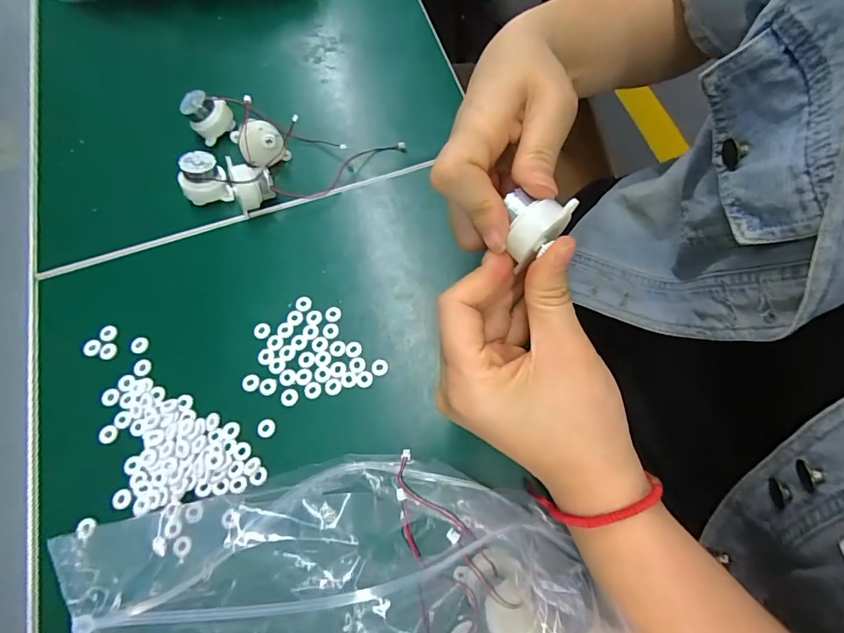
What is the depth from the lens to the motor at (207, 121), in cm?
35.9
